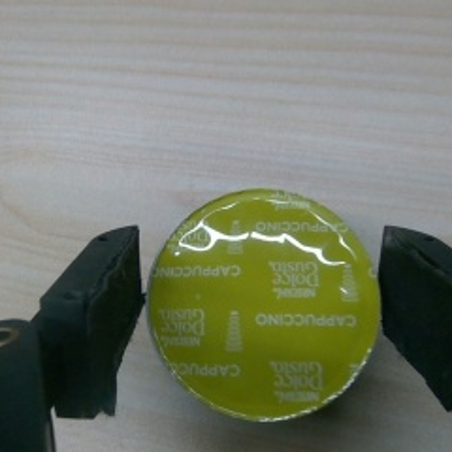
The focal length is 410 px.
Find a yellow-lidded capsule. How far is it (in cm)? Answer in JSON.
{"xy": [262, 313], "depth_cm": 7.6}
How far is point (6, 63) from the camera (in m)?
0.169
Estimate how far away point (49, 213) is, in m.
0.145
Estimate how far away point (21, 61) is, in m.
0.168
